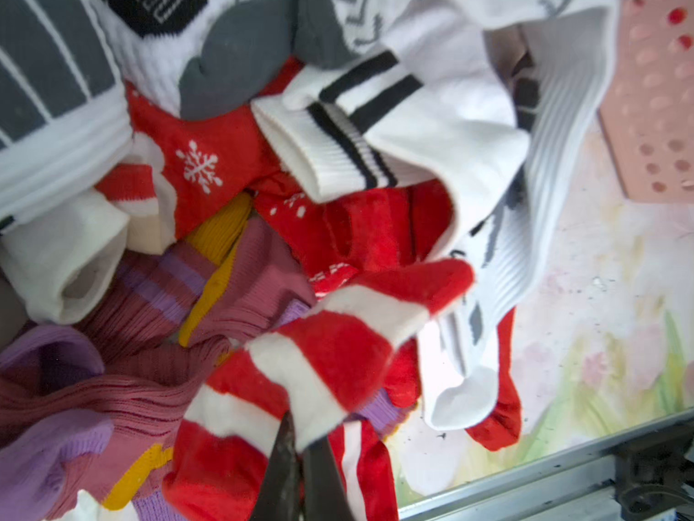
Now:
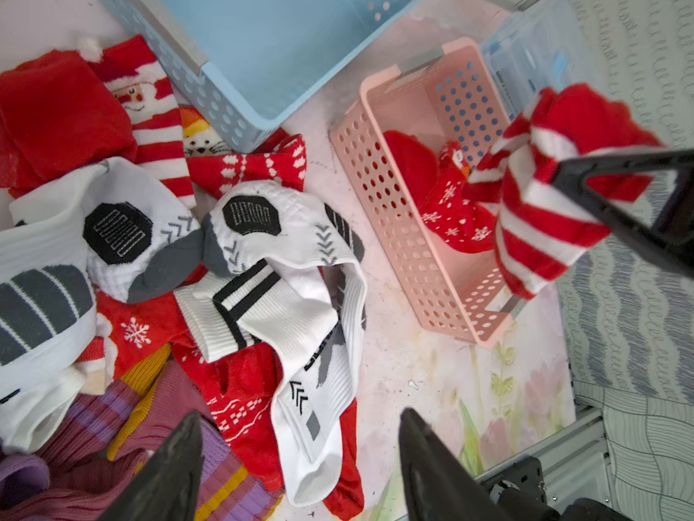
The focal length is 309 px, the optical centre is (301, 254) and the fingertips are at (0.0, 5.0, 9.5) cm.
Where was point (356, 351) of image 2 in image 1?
[552, 212]
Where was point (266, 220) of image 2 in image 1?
out of view
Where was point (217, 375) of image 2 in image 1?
[331, 229]
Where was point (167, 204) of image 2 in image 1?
out of view
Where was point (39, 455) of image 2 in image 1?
[79, 328]
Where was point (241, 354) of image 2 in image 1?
[367, 199]
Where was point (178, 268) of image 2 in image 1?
[256, 49]
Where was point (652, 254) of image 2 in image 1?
out of view
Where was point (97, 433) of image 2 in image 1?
[164, 310]
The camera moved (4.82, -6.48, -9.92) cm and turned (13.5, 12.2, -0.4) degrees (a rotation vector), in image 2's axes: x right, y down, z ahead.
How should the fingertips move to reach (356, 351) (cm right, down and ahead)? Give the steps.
In image 1: (552, 212)
Lens distortion: small
Corrected for the turn = (552, 212) rotated by (-13.5, -12.2, 0.4) degrees = (457, 287)
Disparity in x = 457 - 356 = 101 px
Pixels from centre = 457 - 301 = 156 px
Depth = (focal length × move right - pixels from centre × move ahead) / disparity = (309 × 4.82 - 156 × (-9.92)) / 101 = (1489.38 - (-1547.52)) / 101 = 3036.9 / 101 = 30.1 cm
Right of the camera ≈ 5.4 cm
Down from the camera ≈ 8.9 cm
Offset = (right, down, depth) - fingertips = (5.4, 8.9, 30.1) - (0.0, 5.0, 9.5) = (5.4, 3.9, 20.6) cm
Would the fingertips close on that exact spot? no
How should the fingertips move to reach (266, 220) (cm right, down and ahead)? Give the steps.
In image 1: out of view, so can't triangulate
Estimated depth ≈ 26.5 cm
Right of the camera ≈ -2.9 cm
Down from the camera ≈ -2.7 cm
Offset = (right, down, depth) - fingertips = (-2.9, -2.7, 26.5) - (0.0, 5.0, 9.5) = (-2.9, -7.7, 17.0) cm
Would the fingertips close on that exact spot? no
